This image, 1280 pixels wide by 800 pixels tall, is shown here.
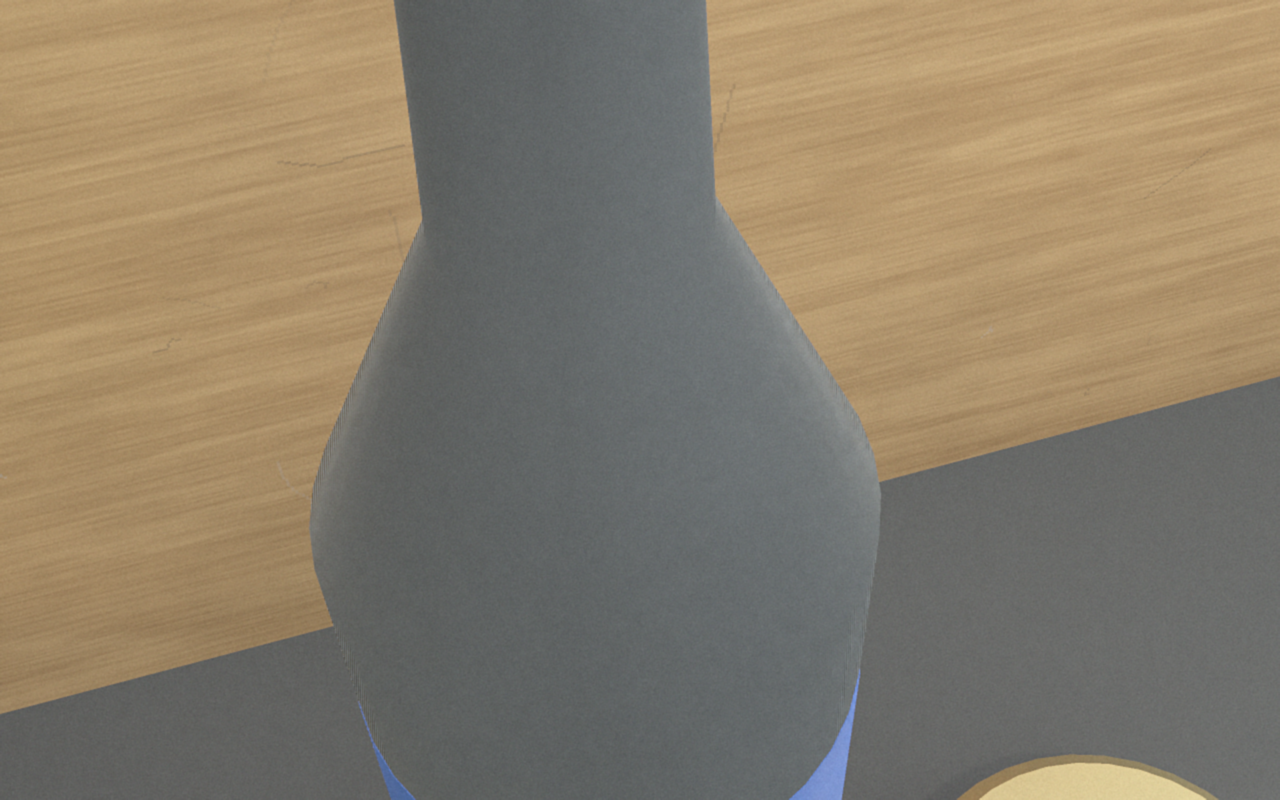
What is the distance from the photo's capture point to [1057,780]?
35.5cm

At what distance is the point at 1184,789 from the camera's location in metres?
0.353

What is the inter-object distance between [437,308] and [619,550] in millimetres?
34

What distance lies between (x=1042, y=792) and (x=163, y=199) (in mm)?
217

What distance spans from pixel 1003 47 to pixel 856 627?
0.165 m

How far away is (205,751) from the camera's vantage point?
0.404m

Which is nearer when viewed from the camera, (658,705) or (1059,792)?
(658,705)

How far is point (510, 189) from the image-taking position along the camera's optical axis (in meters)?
0.157

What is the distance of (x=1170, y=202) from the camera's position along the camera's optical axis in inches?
15.46

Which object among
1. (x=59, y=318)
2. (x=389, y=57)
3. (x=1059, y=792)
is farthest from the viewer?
(x=1059, y=792)

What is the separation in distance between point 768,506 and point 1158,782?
7.92 inches

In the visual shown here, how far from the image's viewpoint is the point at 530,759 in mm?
200

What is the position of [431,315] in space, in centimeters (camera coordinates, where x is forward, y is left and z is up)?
(17.9, 2.3, 0.9)

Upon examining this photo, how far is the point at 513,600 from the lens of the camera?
0.188 metres

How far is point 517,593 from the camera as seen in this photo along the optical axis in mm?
187

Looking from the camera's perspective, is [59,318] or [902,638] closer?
[59,318]

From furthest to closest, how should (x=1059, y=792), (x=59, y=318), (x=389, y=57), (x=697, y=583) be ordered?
(x=1059, y=792) → (x=59, y=318) → (x=389, y=57) → (x=697, y=583)

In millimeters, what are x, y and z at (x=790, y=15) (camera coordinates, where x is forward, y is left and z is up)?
(315, -29, 73)

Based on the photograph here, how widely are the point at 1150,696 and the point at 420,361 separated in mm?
280

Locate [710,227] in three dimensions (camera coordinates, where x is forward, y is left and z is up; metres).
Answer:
(0.176, -0.007, 0.018)

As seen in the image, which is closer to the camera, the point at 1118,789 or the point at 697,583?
the point at 697,583

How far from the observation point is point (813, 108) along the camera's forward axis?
0.335m

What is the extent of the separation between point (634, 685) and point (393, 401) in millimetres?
43
